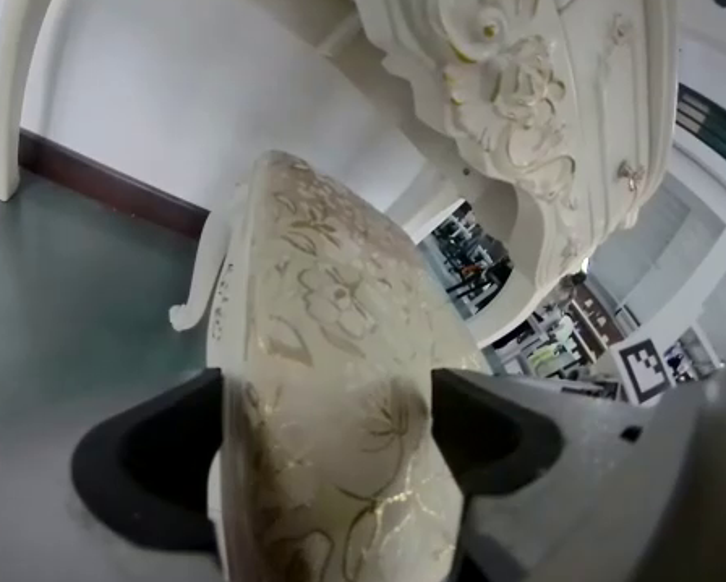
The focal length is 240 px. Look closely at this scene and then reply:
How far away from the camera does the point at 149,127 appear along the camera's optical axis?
0.299m

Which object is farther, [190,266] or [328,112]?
[190,266]

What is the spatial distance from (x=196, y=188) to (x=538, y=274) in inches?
25.65

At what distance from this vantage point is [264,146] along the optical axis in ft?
1.432

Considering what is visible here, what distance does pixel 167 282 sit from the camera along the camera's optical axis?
0.428 m

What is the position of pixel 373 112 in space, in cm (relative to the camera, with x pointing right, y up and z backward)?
(3.1, 38.5, -44.6)

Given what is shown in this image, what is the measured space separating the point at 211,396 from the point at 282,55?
51.4 cm

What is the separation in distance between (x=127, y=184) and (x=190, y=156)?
0.542 feet

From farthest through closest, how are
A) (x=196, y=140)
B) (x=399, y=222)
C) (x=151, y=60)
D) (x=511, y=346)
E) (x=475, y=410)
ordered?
(x=511, y=346), (x=399, y=222), (x=196, y=140), (x=151, y=60), (x=475, y=410)

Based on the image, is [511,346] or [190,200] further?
[511,346]

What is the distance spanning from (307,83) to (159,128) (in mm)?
309

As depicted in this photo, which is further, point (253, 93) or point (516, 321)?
point (516, 321)

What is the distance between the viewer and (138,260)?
39.2 centimetres

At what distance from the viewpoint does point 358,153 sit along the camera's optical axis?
52.7 centimetres

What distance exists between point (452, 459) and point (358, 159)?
23.63 inches

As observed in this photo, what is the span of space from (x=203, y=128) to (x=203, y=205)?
194mm

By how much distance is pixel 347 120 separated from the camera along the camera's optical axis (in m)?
0.447

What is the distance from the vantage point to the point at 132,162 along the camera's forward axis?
13.15 inches

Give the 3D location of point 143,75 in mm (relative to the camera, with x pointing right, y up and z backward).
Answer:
(-385, 369, -223)

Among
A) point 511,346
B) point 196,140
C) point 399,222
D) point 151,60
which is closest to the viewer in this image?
point 151,60

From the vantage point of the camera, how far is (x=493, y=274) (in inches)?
71.58

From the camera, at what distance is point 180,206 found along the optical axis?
460 mm

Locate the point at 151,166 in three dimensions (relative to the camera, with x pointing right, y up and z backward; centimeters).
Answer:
(-44.6, 25.1, -36.0)
